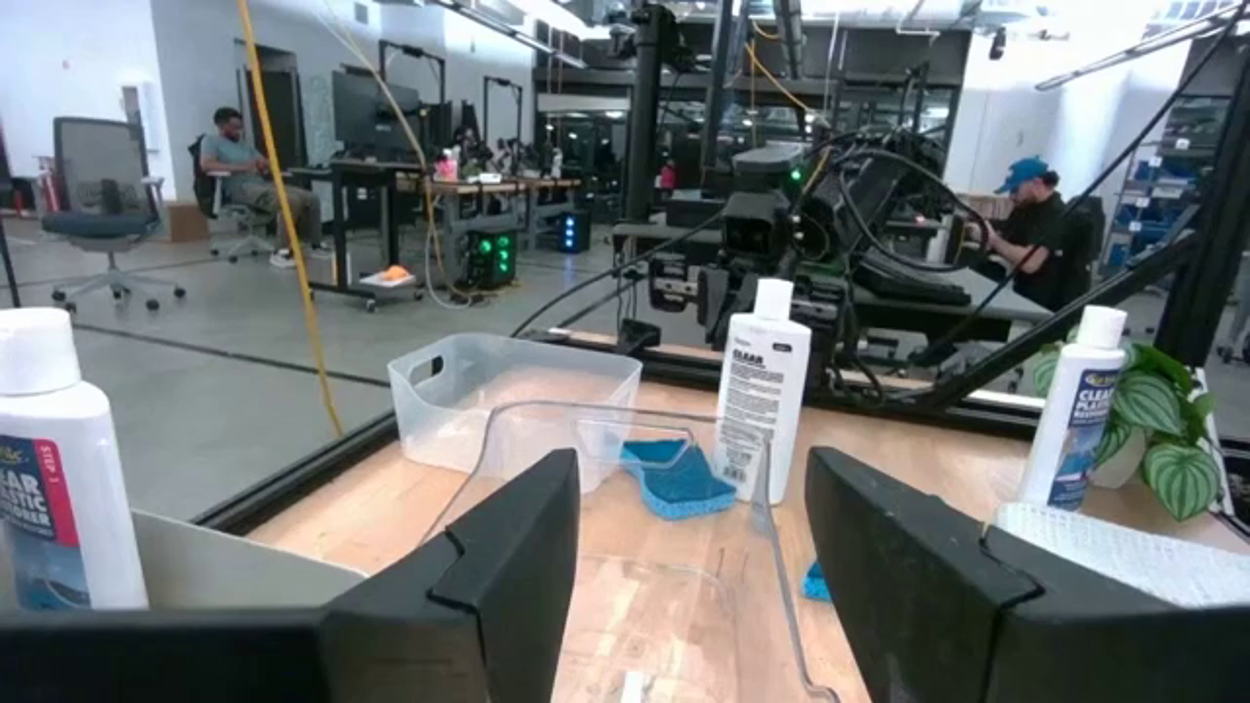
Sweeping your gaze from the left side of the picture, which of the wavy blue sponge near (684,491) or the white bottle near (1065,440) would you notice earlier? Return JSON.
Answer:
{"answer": "the wavy blue sponge"}
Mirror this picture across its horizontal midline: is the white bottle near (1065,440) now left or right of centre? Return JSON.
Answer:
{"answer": "right"}
